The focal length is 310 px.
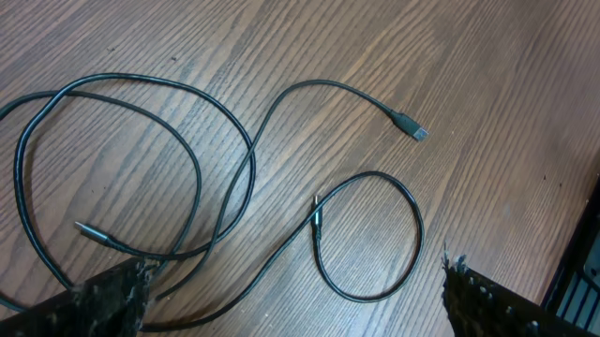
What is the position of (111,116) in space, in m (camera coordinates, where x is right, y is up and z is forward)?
(-0.162, 0.045, 0.257)

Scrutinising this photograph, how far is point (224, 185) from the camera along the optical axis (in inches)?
10.99

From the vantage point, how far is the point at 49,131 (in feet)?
0.800

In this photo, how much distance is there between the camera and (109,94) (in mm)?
259

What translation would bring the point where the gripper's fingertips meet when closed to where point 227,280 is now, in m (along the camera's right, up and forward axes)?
(-0.065, -0.067, 0.178)

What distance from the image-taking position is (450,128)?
357 millimetres

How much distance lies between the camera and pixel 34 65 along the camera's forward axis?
245mm

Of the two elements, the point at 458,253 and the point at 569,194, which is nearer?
the point at 458,253

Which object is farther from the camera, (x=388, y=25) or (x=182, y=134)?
(x=388, y=25)

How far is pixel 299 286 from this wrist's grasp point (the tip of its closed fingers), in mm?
212

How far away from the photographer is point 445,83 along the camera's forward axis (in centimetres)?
36.1

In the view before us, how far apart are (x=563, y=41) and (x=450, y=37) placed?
7.79 inches

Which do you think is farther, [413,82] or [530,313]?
[413,82]

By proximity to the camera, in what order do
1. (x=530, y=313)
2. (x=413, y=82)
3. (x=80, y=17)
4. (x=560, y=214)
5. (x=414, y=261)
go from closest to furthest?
1. (x=530, y=313)
2. (x=80, y=17)
3. (x=414, y=261)
4. (x=413, y=82)
5. (x=560, y=214)

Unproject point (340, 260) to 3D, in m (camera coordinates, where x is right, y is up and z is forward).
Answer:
(0.040, -0.092, 0.305)

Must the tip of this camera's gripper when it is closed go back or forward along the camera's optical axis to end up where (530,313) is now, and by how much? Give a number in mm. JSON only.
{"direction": "back", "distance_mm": 32}

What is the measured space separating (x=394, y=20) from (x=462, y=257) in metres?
0.285

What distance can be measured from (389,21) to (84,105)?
1.046 ft

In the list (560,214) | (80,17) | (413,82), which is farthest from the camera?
(560,214)

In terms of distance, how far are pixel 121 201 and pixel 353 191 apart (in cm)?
21.5

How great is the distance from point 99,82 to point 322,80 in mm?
202

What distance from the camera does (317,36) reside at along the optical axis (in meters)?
0.319

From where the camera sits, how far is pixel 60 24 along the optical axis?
0.829ft

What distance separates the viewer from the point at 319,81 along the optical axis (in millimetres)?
310

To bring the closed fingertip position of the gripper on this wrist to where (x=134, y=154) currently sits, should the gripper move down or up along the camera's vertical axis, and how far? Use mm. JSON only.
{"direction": "up", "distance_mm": 46}

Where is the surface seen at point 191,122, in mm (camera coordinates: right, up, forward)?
(-99, 43, 276)

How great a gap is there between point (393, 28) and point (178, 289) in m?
0.349
